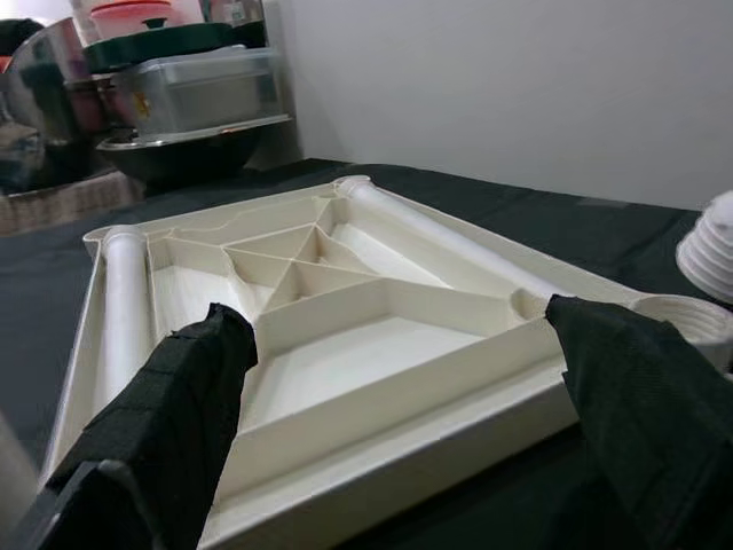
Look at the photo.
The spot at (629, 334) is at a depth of 76 mm.
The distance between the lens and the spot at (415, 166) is 812 mm.
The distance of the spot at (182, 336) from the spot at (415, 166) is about 764 mm.
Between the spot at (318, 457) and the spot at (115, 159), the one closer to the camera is the spot at (318, 457).
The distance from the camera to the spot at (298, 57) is 905 mm.
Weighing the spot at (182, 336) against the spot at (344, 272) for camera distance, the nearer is the spot at (182, 336).
